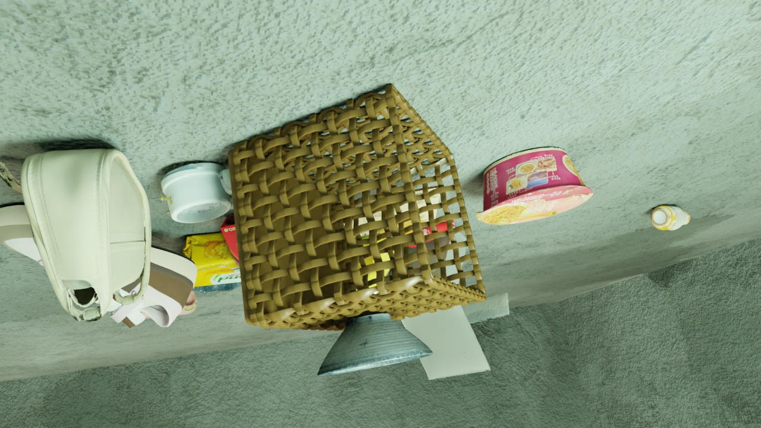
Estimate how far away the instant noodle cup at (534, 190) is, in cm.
88.7
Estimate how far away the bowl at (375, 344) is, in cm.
64.5
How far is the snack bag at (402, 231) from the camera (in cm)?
101.2
